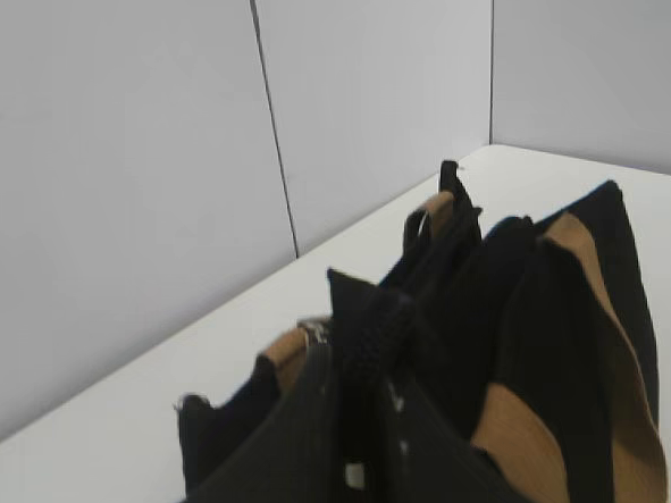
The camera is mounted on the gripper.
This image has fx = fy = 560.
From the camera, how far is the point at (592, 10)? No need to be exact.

Approximately 29in.

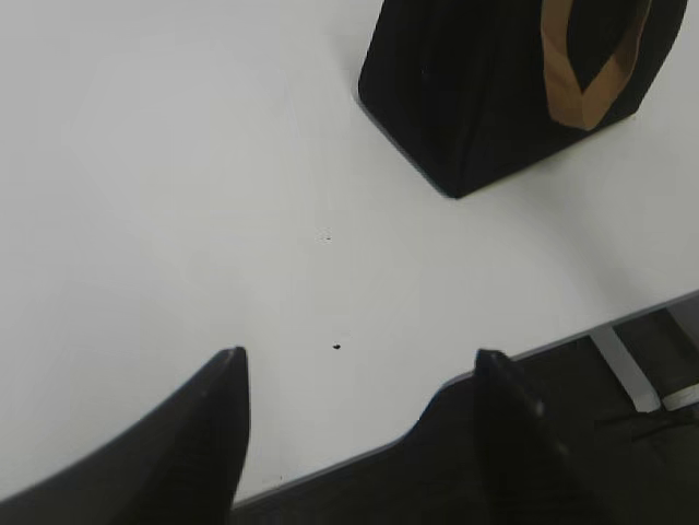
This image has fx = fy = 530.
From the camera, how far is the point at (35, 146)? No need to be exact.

Approximately 15in.

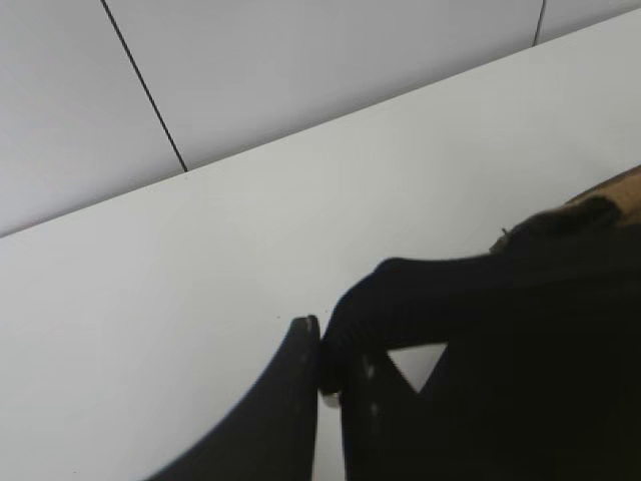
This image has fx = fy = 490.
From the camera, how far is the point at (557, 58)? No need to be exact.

Approximately 23in.

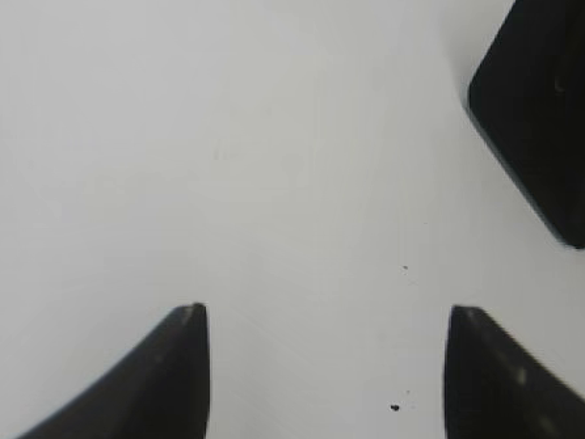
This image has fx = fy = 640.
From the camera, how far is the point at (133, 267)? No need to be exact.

Approximately 14in.

